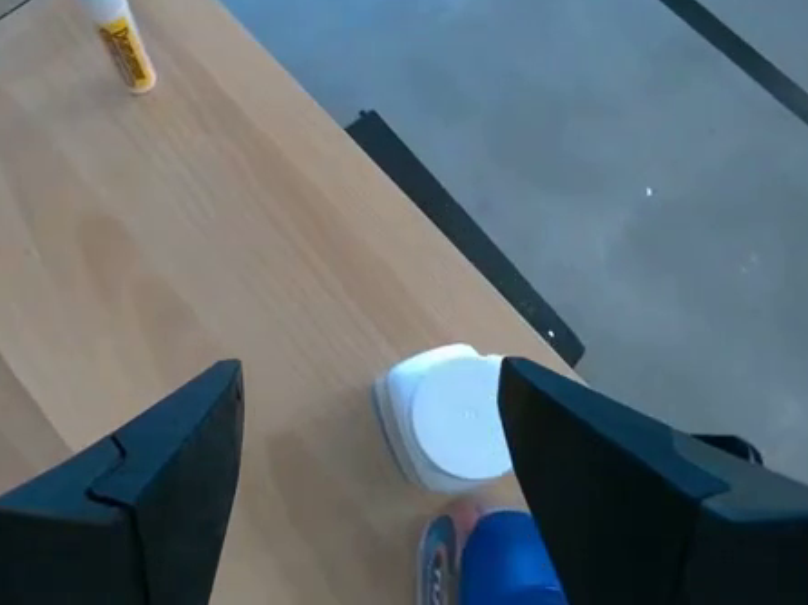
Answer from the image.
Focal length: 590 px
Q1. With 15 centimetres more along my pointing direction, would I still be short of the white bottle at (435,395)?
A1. No

